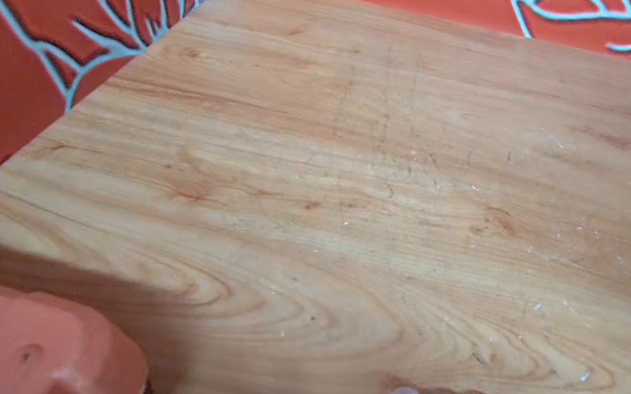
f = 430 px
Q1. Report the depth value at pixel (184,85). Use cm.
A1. About 33.9 cm.

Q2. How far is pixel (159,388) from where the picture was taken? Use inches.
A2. It's 7.3 in away.

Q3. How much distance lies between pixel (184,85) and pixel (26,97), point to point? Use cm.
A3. Looks like 10.5 cm.

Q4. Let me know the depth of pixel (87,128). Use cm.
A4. I'd estimate 30.4 cm.

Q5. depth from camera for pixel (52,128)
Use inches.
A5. The camera is 12.0 in from pixel (52,128).

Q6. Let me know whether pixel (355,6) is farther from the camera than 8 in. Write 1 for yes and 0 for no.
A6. 1

